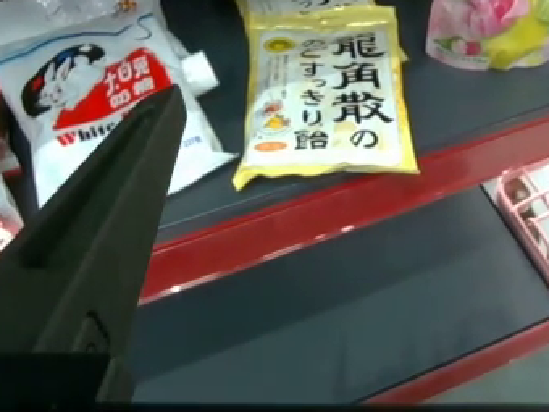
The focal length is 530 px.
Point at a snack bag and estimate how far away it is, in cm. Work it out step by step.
Location: (326, 112)
Edges: (248, 103), (400, 88)
Span in pixels = √((400 − 248)² + (103 − 88)²) = 153 px
Actual span ≈ 12.0 cm
Depth = focal length × actual span ÷ span in pixels = 530 × 12.0 ÷ 153 = 41.6 cm
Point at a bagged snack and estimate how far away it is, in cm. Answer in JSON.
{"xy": [71, 46], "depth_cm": 41.4}
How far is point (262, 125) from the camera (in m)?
0.392
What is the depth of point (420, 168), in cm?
41.6
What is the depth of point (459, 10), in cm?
43.9
